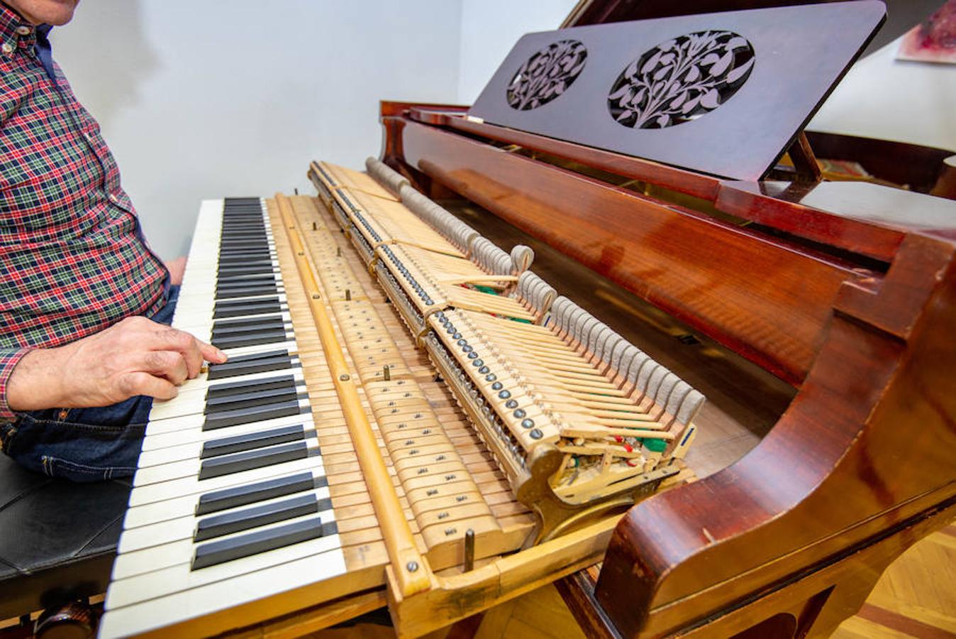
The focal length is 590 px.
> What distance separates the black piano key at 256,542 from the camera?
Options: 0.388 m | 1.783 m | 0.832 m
0.388 m
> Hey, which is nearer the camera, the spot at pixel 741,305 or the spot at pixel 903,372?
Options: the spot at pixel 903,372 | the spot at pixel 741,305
the spot at pixel 903,372
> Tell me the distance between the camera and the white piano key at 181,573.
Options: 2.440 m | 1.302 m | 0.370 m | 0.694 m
0.370 m
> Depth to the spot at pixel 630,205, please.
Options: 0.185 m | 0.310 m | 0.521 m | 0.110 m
0.521 m
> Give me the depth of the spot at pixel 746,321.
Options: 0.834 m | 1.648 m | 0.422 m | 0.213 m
0.422 m
